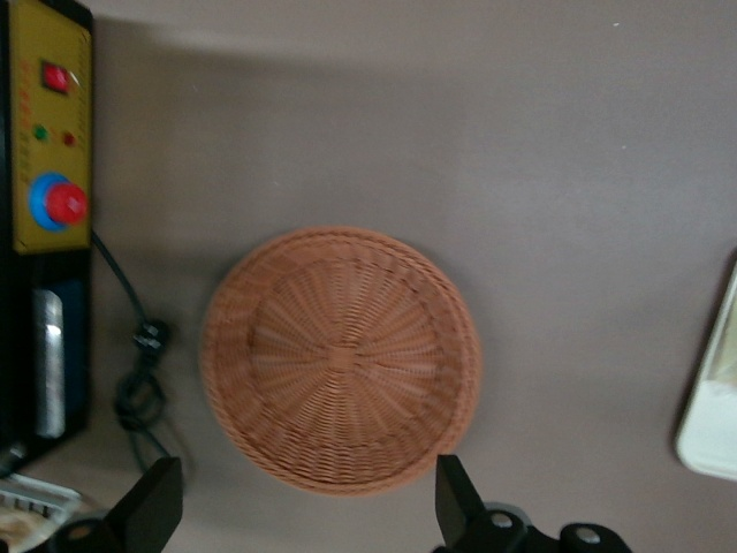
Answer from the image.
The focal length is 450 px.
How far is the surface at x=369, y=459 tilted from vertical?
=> 41°
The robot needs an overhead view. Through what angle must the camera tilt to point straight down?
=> 9°
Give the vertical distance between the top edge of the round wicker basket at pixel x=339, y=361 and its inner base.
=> 0.046 metres
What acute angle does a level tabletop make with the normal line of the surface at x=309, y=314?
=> 90°
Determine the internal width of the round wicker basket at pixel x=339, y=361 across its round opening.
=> 0.273 metres
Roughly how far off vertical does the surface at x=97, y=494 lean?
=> 90°
